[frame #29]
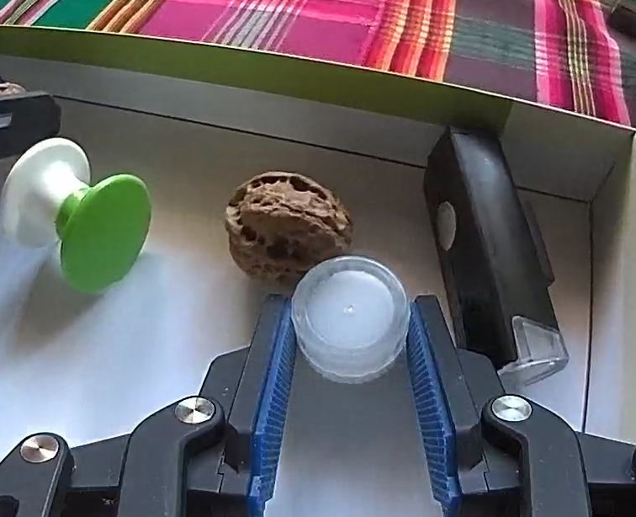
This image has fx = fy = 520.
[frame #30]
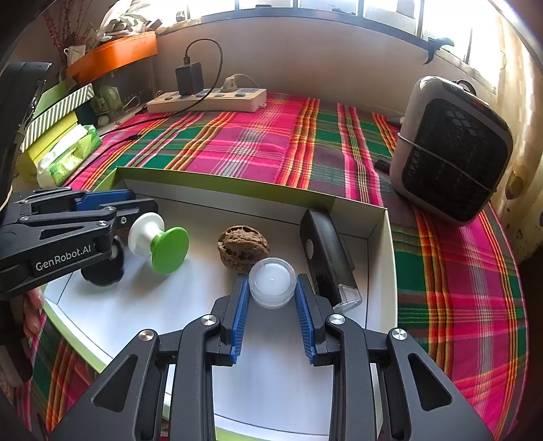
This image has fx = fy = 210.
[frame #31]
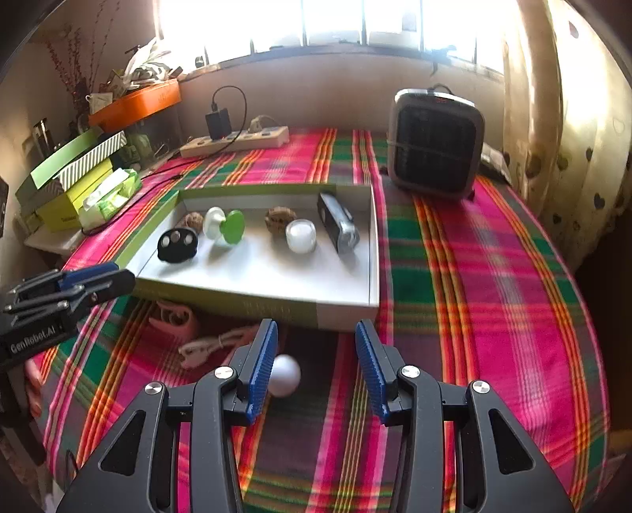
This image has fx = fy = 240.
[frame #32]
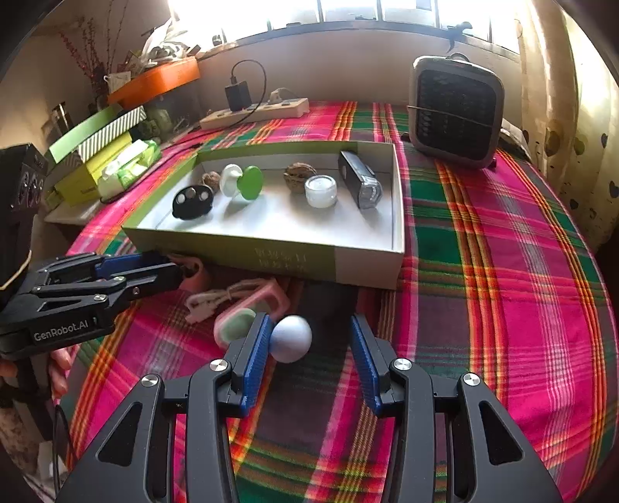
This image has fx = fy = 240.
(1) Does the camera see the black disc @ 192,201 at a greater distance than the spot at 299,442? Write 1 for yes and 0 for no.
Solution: 1
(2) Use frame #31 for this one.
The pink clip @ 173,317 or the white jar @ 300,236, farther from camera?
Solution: The white jar sits farther back.
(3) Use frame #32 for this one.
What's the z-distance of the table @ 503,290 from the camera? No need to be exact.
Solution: It's roughly 13 centimeters from the lens.
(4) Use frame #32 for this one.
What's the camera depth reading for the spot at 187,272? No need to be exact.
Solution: It's roughly 16 centimeters from the lens.
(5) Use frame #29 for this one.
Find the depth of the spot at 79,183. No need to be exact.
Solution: Roughly 13 centimeters.
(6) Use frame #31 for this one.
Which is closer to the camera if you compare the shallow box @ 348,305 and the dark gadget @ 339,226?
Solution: The closer one is the shallow box.
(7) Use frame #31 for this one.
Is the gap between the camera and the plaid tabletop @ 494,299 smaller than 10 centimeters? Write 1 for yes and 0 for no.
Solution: 0
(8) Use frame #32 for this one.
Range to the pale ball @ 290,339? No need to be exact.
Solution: The depth is 11 centimeters.
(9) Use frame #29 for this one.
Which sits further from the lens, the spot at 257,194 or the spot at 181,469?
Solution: The spot at 257,194, I'd say.
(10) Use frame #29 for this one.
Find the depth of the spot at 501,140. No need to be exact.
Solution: Maybe 13 centimeters.
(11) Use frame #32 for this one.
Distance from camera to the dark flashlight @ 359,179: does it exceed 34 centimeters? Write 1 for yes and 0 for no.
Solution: 0
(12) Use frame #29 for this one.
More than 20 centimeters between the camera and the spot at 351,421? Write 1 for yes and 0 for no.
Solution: 0
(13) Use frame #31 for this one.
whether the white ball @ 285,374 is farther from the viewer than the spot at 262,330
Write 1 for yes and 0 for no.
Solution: 1
